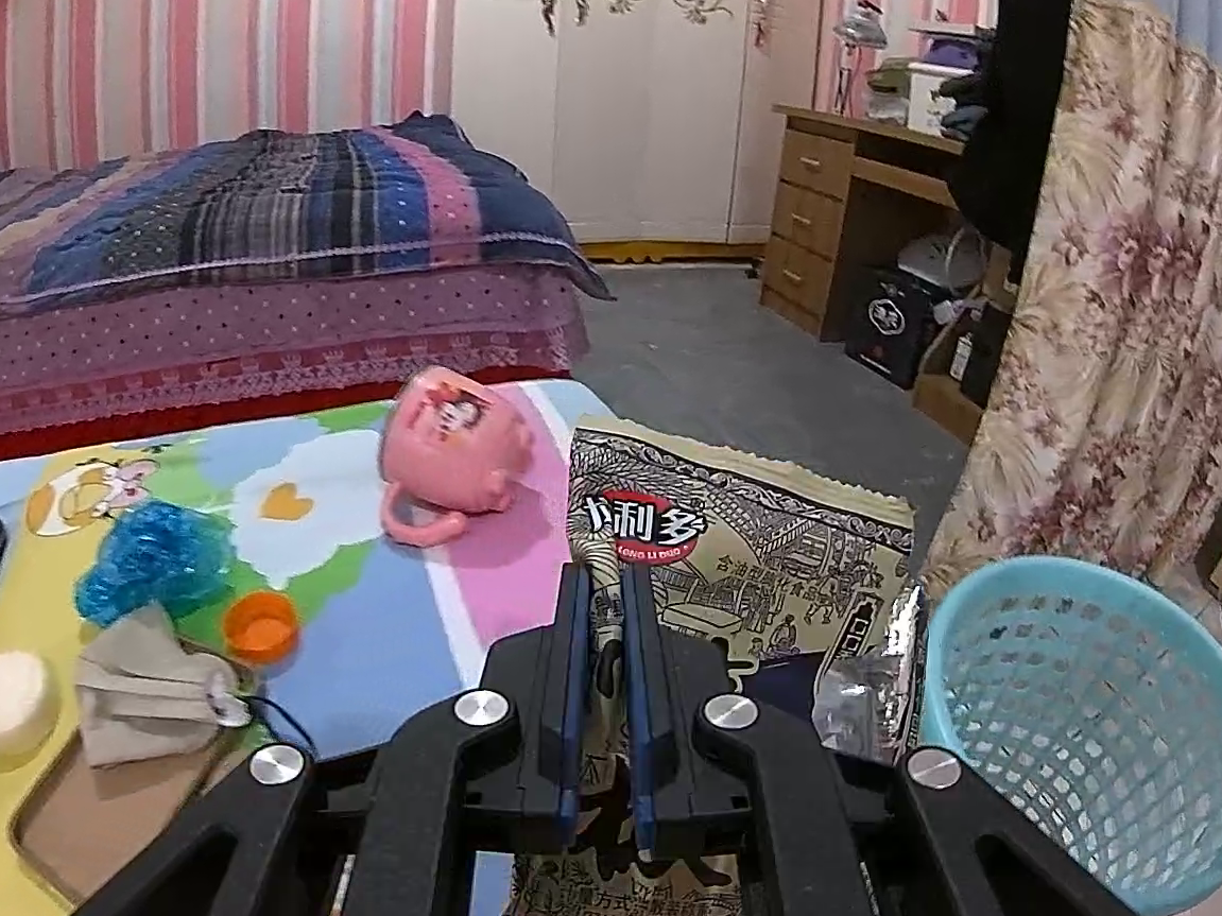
1. Turning the camera which way, left or right, would fail to move the blue basket located at (1078, 688) toward the centre of the frame?
a. left b. right
a.
2. Should the operator aim the camera further right or left to push the blue basket located at (1078, 688) out of the frame sooner?
a. right b. left
b.
